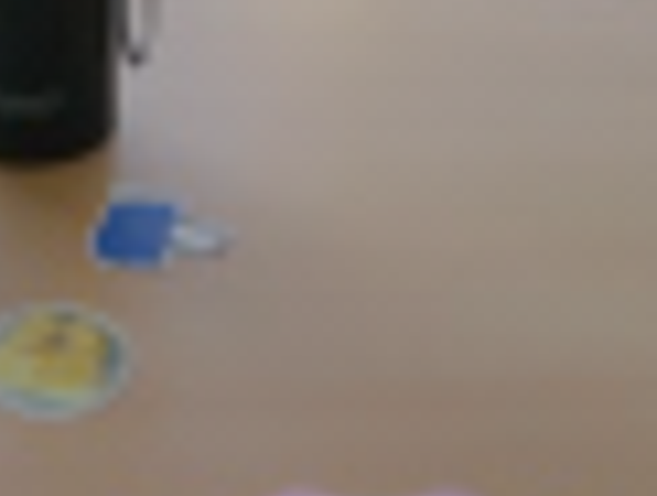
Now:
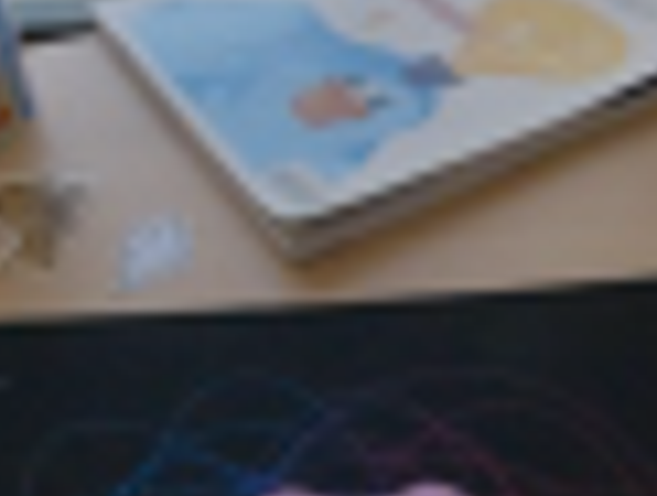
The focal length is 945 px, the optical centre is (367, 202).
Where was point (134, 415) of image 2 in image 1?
out of view
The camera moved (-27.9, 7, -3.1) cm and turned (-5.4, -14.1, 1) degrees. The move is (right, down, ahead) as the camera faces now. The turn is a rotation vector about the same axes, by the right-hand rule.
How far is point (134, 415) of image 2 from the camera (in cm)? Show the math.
Match in image 1: out of view, so can't triangulate
Depth by eye ≈ 25.6 cm
